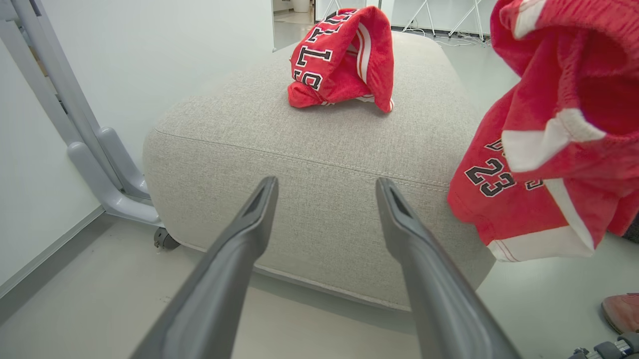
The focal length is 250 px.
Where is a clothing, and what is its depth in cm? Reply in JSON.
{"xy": [342, 54], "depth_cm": 28.9}
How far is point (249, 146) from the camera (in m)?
0.307
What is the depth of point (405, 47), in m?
0.667
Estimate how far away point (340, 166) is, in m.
0.283
